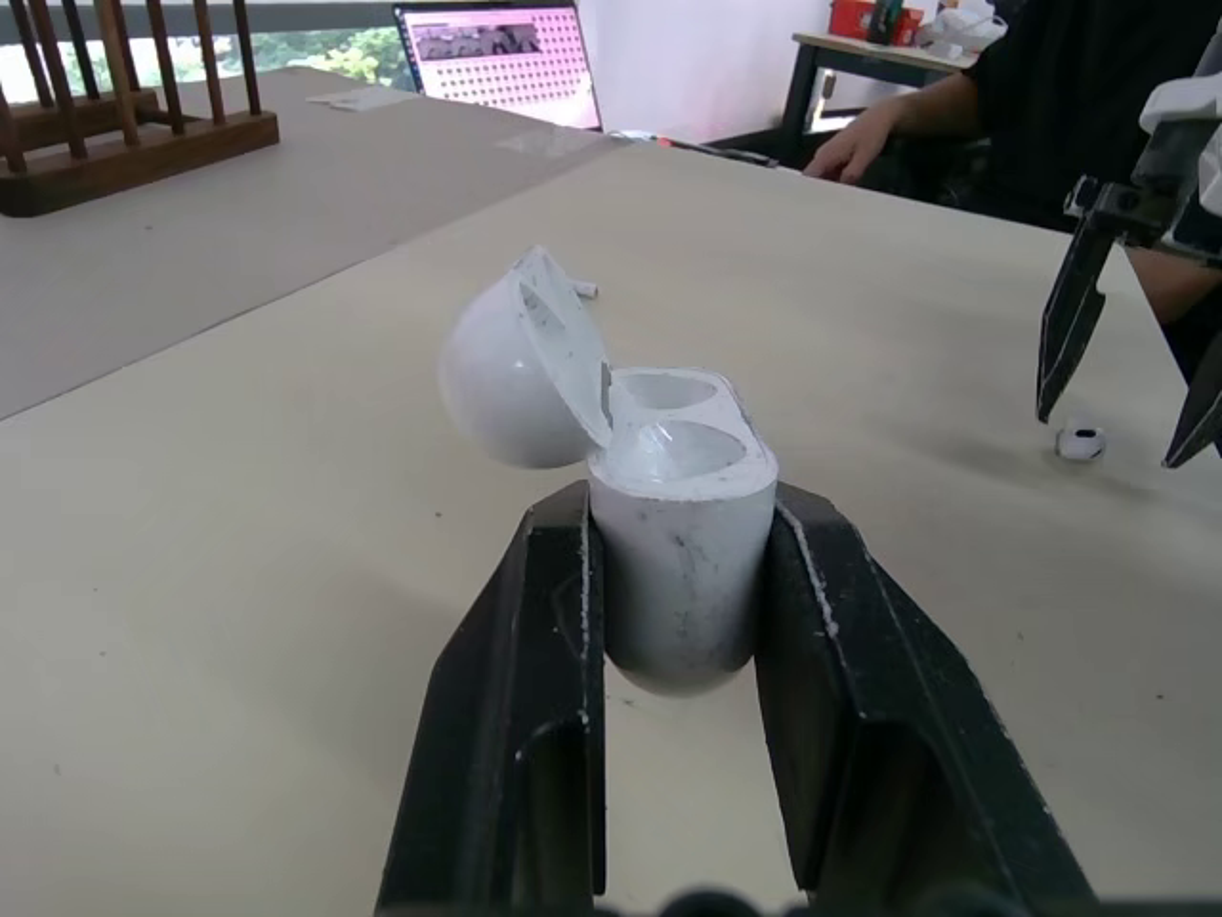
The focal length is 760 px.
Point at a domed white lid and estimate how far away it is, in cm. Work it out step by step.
Pixel: (524, 373)
Opposite edges: (482, 295), (572, 461)
Apparent size = sqrt((572 - 482)^2 + (461 - 295)^2) = 189 px
Physical size ≈ 2.0 cm
Distance from the camera = focal length * physical size / apparent size = 760 * 2.0 / 189 = 8.0 cm
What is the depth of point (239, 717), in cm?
15.5
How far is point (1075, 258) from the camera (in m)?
0.273
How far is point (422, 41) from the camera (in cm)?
91.9
